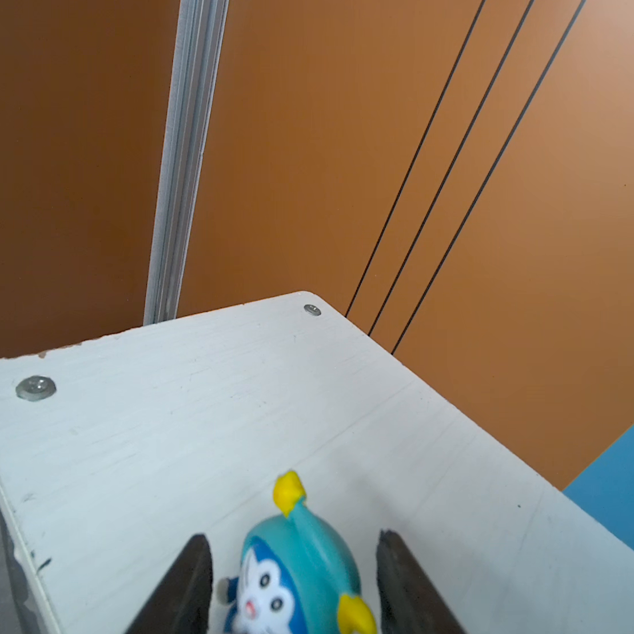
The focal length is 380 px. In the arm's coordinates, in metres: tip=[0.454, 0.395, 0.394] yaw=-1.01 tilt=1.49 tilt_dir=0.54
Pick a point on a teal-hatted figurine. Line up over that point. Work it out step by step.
Teal-hatted figurine: pixel (297, 610)
Where the gripper would land: (268, 608)
Offset right in the image ~ -0.002 m
Offset up in the image ~ -0.016 m
Image right, in the arm's axes = (cos(yaw), sin(yaw)) = (cos(-1.01), sin(-1.01)) = (0.532, -0.847)
Image up, in the arm's axes = (-sin(yaw), cos(yaw)) = (0.847, 0.532)
Move = offset right * image right + offset up * image up = -0.002 * (0.532, -0.847) + (-0.016) * (0.847, 0.532) = (-0.015, -0.007) m
Target = tip + move = (0.454, 0.395) + (-0.015, -0.007) = (0.439, 0.388) m
Length of the move = sqrt((-0.015)**2 + (-0.007)**2) = 0.017 m
Lined up already (within 0.02 m)? 0.017 < 0.02, so yes
